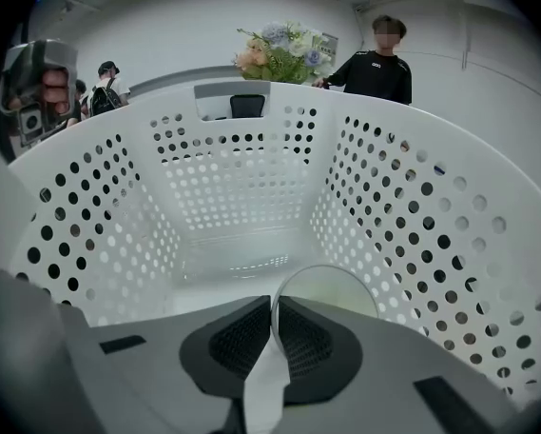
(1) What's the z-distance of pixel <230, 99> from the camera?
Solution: 175.6 cm
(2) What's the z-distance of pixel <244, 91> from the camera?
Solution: 168.5 cm
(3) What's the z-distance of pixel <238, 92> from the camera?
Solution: 168.2 cm
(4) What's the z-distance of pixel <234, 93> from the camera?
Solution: 179.5 cm
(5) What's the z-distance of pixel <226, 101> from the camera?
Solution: 185.6 cm
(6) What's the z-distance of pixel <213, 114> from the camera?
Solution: 194.4 cm
